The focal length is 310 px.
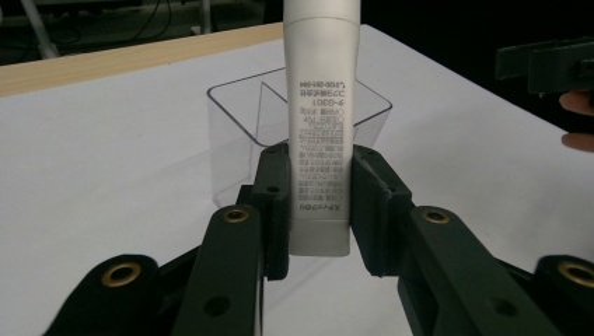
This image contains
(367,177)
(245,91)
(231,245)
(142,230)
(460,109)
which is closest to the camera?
(231,245)

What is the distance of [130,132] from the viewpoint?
0.285m

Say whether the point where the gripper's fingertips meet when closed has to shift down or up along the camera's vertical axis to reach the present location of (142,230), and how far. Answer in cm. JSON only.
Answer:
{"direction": "down", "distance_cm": 3.8}

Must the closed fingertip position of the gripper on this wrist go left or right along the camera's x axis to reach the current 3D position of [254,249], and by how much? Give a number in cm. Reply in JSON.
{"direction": "left", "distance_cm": 1.8}

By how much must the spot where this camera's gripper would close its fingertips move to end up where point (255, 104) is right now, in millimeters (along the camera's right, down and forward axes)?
(-39, -52, 99)

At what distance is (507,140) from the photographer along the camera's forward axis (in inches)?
15.39

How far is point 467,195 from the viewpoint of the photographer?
12.07 inches

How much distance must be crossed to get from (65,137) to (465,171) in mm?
397

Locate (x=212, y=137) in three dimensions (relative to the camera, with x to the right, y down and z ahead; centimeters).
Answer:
(-5.6, -2.0, 19.9)

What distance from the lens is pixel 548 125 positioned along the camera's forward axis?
0.438 m

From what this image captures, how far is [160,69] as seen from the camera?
36.2cm

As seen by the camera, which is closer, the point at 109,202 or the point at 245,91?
the point at 245,91

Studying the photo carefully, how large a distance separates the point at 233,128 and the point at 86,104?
222mm

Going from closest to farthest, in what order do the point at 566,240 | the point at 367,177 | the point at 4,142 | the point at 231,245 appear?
1. the point at 231,245
2. the point at 367,177
3. the point at 4,142
4. the point at 566,240

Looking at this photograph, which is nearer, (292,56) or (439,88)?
(292,56)

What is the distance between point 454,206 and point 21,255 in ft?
1.130

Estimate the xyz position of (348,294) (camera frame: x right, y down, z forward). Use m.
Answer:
(0.036, 0.089, 0.215)

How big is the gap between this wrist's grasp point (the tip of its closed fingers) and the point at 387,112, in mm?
138

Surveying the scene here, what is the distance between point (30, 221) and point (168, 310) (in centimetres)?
22.0

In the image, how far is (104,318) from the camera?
0.160ft

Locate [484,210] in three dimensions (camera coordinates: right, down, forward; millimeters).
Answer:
(182, 41, 295)

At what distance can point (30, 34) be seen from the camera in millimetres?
1393

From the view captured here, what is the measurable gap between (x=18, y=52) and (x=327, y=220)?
5.795ft

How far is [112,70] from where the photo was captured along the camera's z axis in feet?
1.242

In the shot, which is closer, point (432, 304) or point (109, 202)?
point (432, 304)

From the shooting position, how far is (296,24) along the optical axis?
94 millimetres

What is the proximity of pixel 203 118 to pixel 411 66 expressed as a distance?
352mm
